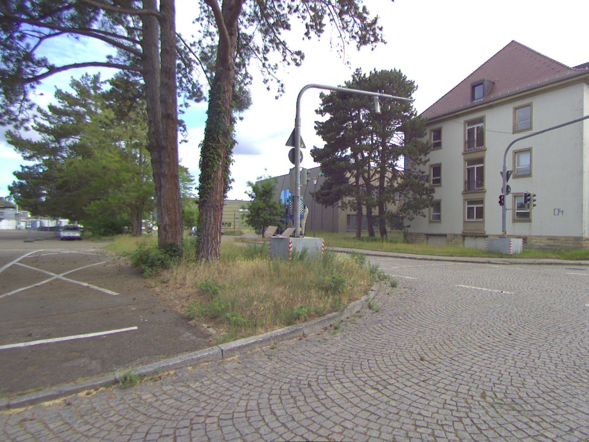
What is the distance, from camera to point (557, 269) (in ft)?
41.8

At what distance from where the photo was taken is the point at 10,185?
3816 centimetres

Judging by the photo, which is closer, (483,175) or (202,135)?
(202,135)

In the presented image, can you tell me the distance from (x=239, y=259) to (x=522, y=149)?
27.3 m

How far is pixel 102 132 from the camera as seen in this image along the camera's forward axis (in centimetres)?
3823

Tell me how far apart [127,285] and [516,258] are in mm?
17744

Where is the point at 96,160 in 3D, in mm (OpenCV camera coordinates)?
(-17925, -5254, 34003)

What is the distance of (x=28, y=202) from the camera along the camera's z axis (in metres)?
37.5

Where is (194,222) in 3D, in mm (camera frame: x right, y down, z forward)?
(-2891, 53, 10764)

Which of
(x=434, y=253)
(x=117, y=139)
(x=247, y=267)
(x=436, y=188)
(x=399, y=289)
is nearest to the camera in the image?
(x=399, y=289)

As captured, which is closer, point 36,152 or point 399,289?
point 399,289

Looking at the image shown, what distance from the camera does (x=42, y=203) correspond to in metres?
38.6

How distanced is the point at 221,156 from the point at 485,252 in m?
16.1

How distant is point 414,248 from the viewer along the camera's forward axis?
21938 millimetres

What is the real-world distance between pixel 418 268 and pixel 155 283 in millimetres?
8682

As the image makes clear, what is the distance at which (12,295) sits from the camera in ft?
23.1

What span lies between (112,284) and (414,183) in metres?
28.2

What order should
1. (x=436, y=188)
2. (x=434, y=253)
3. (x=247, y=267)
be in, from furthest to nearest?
(x=436, y=188), (x=434, y=253), (x=247, y=267)

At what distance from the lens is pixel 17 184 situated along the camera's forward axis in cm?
3927

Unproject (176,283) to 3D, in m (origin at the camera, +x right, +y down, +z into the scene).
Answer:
(-2.54, 1.31, 8.03)

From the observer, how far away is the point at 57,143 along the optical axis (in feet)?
138

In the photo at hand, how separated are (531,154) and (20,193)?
4796 centimetres

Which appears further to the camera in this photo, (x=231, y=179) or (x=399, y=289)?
(x=231, y=179)
